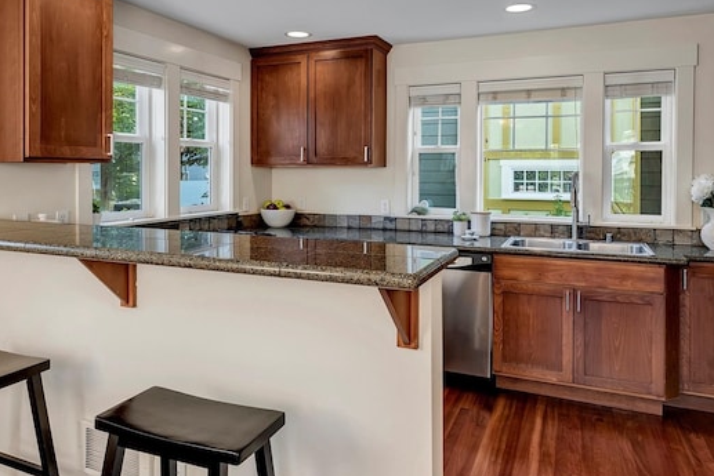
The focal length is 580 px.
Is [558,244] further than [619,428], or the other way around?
[558,244]

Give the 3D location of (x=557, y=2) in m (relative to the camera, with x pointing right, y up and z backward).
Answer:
(1.13, 1.33, -3.32)

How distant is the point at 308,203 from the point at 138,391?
294cm

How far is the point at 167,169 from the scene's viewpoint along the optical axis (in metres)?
3.68

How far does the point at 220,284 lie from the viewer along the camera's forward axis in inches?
71.1

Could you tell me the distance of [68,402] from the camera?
6.89 feet

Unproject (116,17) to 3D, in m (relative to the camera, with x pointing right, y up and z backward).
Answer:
(-1.34, 1.23, -3.26)

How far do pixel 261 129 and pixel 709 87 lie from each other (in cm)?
303

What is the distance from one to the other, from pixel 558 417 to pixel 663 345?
69cm

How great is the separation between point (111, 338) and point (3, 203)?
3.57 feet

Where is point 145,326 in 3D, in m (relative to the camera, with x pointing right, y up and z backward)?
(-0.72, -0.30, -1.94)

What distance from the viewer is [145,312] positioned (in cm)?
194

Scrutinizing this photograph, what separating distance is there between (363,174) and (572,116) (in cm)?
156

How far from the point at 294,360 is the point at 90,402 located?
2.88 ft

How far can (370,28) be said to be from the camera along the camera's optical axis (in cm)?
389

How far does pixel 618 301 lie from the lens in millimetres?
3267

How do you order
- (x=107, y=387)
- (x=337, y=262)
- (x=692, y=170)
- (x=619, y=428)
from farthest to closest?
(x=692, y=170)
(x=619, y=428)
(x=107, y=387)
(x=337, y=262)

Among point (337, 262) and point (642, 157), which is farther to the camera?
point (642, 157)

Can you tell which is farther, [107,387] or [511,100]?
[511,100]

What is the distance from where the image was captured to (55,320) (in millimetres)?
2123

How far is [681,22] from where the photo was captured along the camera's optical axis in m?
3.63

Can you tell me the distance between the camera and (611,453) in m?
2.78

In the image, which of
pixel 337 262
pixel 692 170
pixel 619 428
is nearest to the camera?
pixel 337 262
